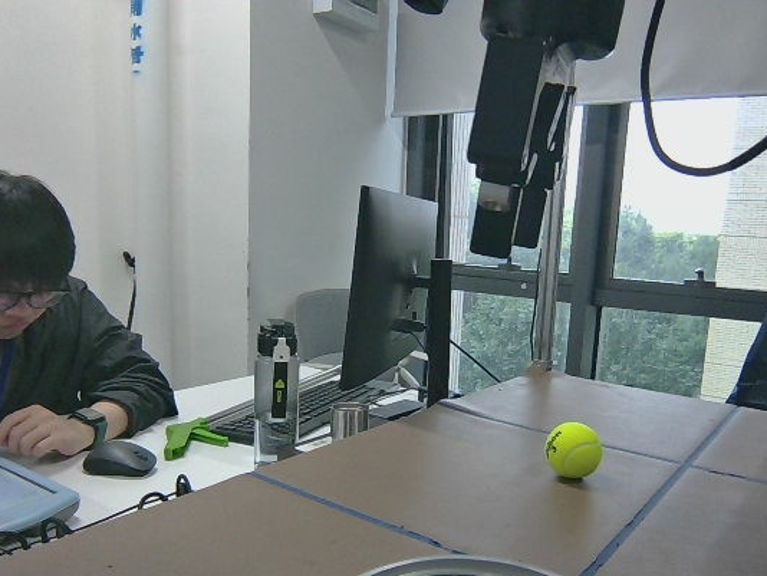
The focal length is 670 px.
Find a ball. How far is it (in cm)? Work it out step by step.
Pixel: (572, 446)
Endpoints: (545, 450), (601, 450)
Size in the image = 601 - 545 = 56 px
True size: about 6.5 cm
Distance = focal length * true size / size in the image = 670 * 6.5 / 56 = 77.8 cm
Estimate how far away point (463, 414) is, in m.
1.067
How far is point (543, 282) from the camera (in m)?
1.368
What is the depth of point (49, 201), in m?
1.012
